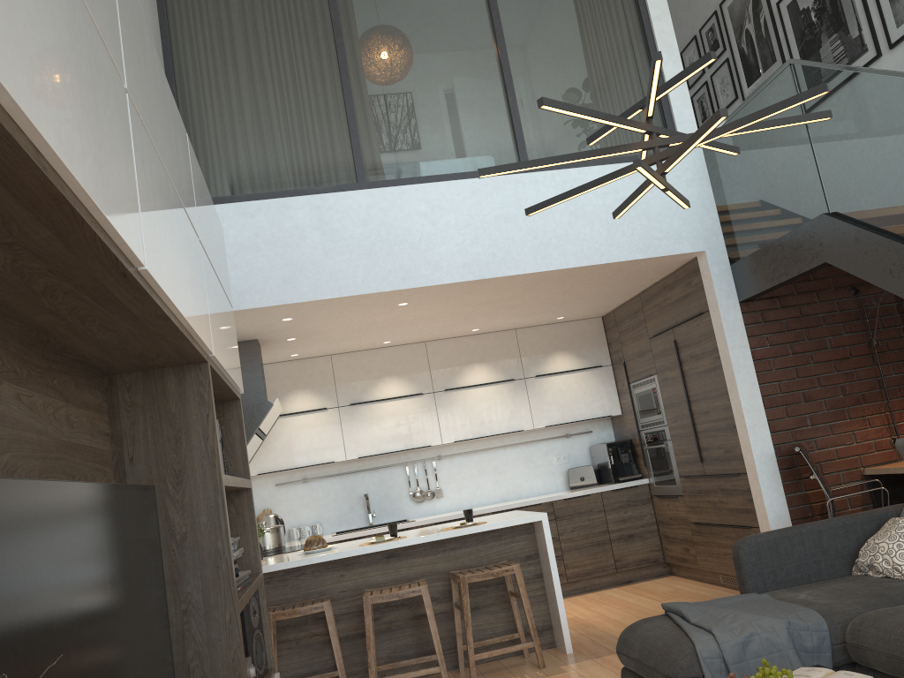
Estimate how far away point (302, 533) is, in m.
6.846
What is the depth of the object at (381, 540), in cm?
488.7
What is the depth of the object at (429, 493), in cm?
718.0
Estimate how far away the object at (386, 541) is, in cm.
492.4
